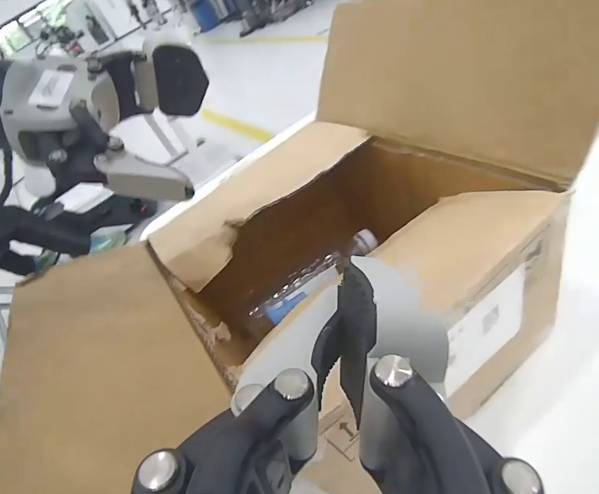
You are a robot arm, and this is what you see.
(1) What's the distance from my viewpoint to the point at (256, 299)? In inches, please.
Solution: 17.5 in.
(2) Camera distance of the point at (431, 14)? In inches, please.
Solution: 12.2 in.
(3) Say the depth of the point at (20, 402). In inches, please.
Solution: 9.1 in.
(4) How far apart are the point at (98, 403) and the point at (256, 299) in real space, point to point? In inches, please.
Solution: 9.4 in.
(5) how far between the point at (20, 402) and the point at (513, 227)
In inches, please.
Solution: 12.8 in.
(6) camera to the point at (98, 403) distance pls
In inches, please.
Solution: 8.6 in.
